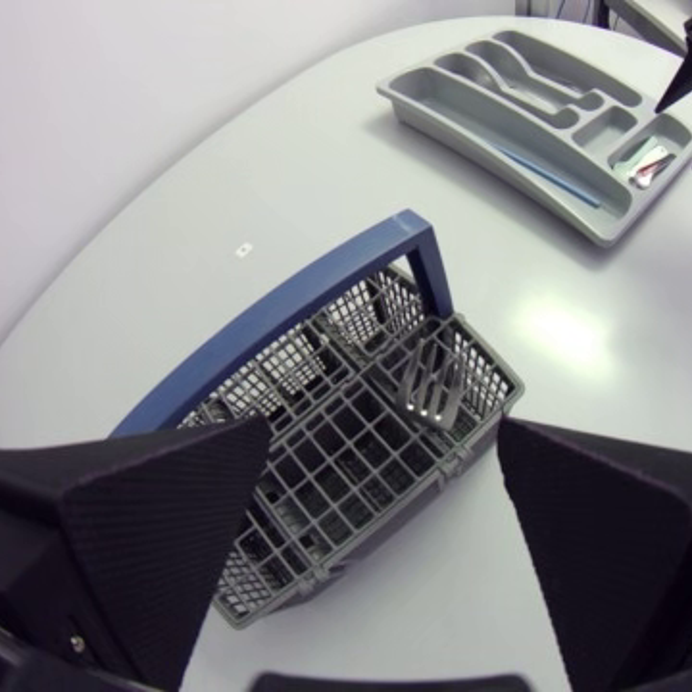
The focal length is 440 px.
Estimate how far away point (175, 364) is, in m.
0.418
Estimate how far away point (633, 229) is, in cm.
42.0
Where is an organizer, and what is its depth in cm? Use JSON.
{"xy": [477, 108], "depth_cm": 51.4}
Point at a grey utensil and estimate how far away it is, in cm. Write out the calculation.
Location: (431, 385)
Opposite edges: (405, 374), (463, 393)
Apparent size = √((463 − 405)² + (393 − 374)²) = 61 px
Physical size ≈ 3.5 cm
Distance = focal length × physical size ÷ apparent size = 440 × 3.5 ÷ 61 = 25.2 cm
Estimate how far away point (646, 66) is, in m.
0.593
